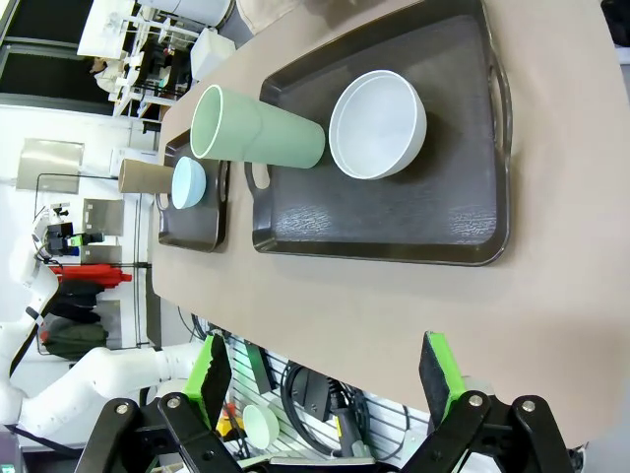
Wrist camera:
Input: Identify the one closer to the camera: the point at (590,125) or the point at (153,148).
Output: The point at (590,125) is closer to the camera.
Input: I'd like the distance from the camera to the point at (243,28). No need to be exact.
Output: The depth is 2.5 metres.
Input: Need depth of the point at (525,275) from the camera. No need to be exact.
Output: Somewhere near 0.3 metres.
Input: Please compute the straight-line distance between the point at (243,28) and the point at (92,163). No need to be exact.
Output: Straight line: 2.5 metres.
